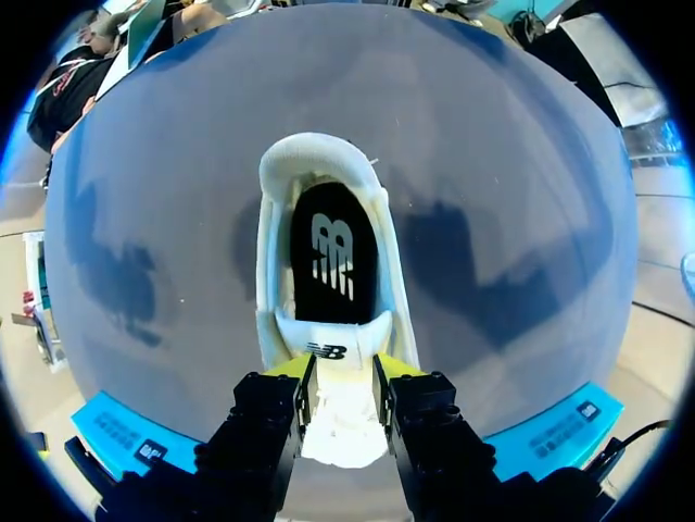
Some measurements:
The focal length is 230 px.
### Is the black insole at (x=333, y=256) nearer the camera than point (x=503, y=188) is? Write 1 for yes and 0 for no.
1

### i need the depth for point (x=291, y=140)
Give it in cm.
About 7.5 centimeters.

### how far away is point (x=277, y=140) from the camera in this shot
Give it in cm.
About 18.3 centimeters.

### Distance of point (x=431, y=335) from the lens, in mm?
About 207 millimeters.

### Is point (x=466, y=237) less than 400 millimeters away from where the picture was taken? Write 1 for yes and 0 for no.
1

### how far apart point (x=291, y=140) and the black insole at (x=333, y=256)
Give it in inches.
About 3.6 inches.

